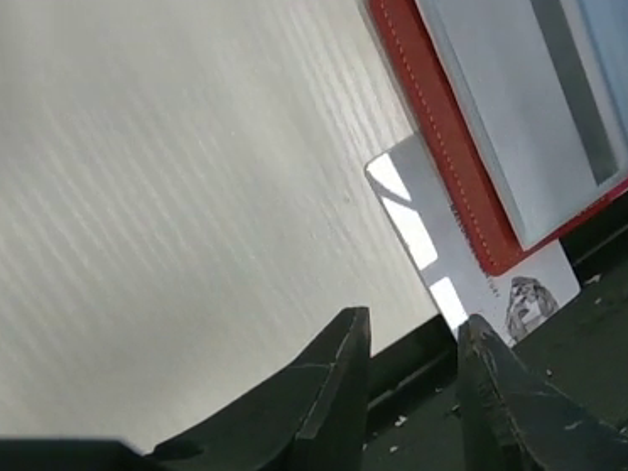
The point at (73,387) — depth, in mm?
~189 millimeters
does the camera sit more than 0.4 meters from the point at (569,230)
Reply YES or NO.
NO
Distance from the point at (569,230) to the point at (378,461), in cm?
~10.4 centimeters
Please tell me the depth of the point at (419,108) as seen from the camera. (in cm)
~20.7 centimeters
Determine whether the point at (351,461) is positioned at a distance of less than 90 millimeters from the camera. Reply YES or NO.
NO
